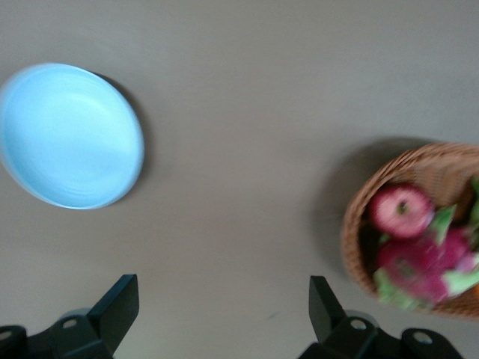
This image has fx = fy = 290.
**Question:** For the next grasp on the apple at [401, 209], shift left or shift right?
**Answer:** right

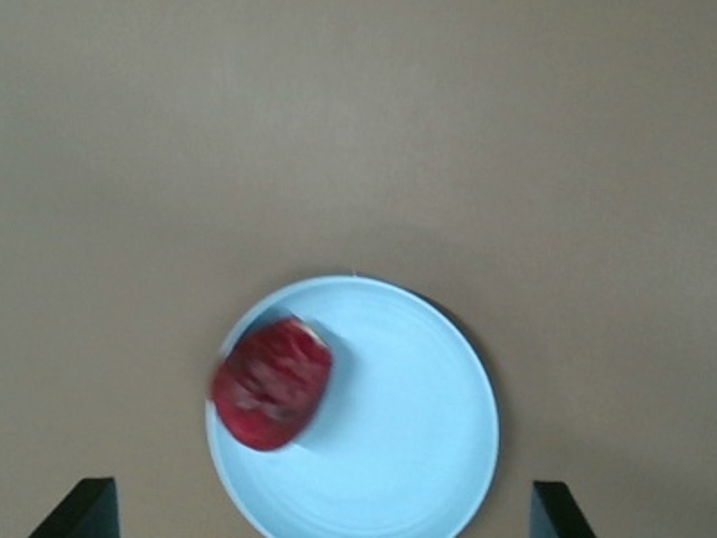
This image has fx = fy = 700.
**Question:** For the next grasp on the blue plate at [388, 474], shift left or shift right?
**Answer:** right

